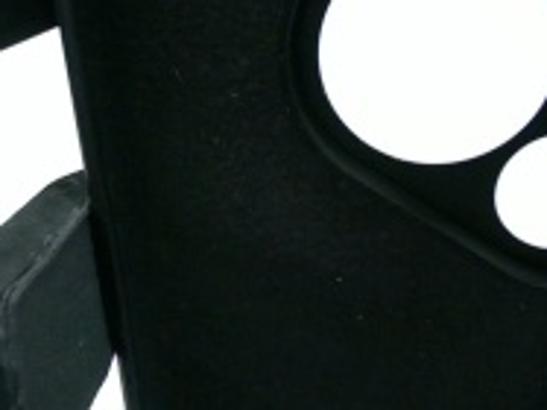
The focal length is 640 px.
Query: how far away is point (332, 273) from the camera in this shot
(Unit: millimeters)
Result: The camera is 76 millimetres from point (332, 273).
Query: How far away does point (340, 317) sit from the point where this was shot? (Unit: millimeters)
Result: Its depth is about 79 millimetres.
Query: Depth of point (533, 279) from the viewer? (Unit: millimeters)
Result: That's 74 millimetres.
